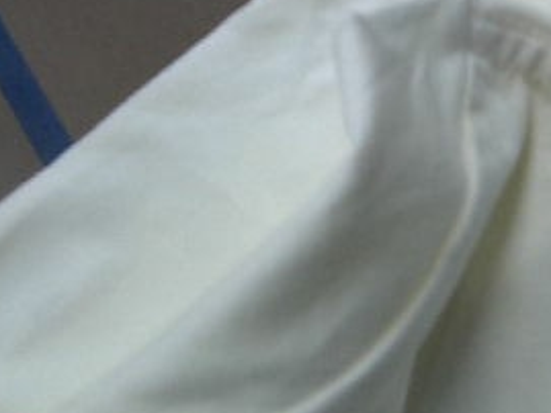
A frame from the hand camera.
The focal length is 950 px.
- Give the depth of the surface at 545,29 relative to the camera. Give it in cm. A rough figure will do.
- 18 centimeters or so.
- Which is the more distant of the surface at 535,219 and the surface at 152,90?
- The surface at 152,90, by depth.
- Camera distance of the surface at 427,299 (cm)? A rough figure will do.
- 20 centimeters or so.
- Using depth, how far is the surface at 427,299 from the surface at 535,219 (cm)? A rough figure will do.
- Best guess: 3 centimeters.
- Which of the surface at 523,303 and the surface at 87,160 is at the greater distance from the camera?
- The surface at 87,160 is more distant.
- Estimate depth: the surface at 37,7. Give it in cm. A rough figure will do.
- Its depth is about 24 centimeters.
